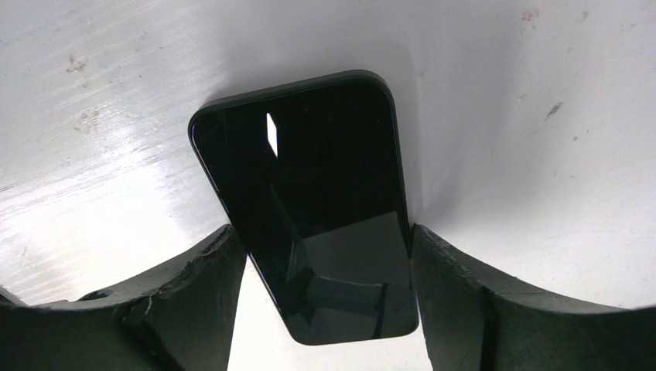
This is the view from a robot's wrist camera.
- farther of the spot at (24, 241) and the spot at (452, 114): The spot at (24, 241).
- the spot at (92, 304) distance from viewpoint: 2.4 inches.
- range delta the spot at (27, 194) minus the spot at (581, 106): 0.9 inches.
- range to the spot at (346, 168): 4.9 inches.
